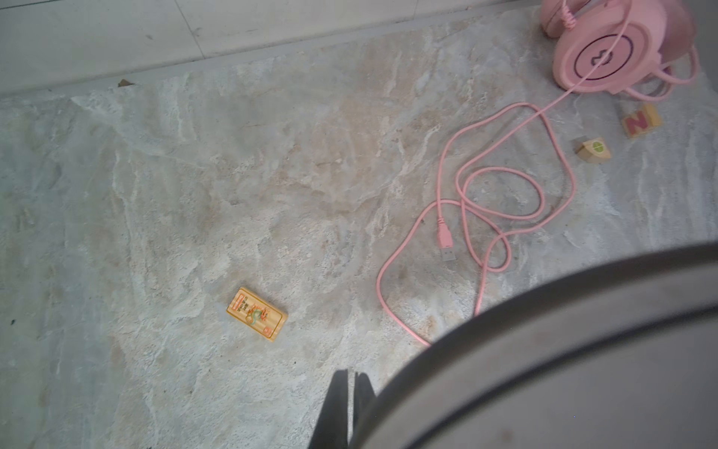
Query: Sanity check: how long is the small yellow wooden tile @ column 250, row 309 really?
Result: approx. 6.0 centimetres
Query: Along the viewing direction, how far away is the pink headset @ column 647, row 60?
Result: approx. 30.3 centimetres
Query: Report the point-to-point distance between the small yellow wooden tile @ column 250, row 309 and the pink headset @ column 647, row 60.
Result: approx. 53.9 centimetres
